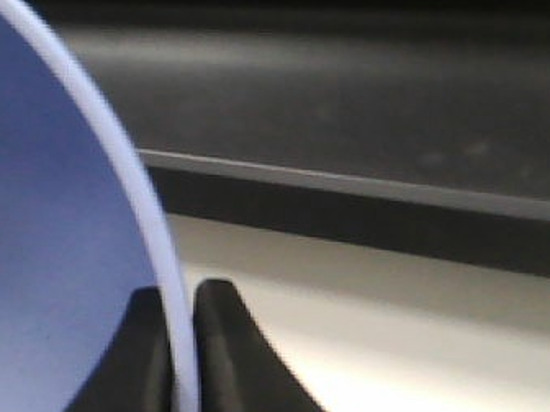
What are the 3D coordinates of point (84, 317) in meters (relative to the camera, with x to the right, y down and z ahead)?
(-0.033, 0.019, 0.139)

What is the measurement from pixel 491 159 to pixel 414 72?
53 mm

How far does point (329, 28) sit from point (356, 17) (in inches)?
0.50

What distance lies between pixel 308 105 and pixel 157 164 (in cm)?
7.2

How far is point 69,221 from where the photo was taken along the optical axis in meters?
0.14

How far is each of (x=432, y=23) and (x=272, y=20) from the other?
0.242 feet

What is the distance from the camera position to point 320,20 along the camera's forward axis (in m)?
0.37

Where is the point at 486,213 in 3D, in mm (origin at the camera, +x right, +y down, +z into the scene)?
(77, 2, 309)

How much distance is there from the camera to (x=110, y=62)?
0.40m

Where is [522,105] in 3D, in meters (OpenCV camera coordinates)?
(0.100, -0.042, 0.338)

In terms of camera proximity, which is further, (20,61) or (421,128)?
(421,128)

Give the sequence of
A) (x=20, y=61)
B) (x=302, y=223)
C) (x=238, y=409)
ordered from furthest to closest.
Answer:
(x=302, y=223) → (x=20, y=61) → (x=238, y=409)

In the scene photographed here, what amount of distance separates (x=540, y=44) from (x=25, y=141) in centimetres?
26.7

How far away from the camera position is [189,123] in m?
0.37

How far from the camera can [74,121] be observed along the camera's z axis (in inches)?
4.93

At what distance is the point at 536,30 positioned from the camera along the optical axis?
1.136 ft

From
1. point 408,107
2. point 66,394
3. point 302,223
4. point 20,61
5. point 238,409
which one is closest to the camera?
point 238,409

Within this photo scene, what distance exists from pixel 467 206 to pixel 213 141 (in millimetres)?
114

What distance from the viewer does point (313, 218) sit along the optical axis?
12.70 inches

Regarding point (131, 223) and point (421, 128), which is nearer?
point (131, 223)

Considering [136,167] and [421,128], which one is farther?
[421,128]

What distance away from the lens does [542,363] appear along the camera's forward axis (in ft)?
1.15

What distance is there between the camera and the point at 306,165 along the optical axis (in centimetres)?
34.5
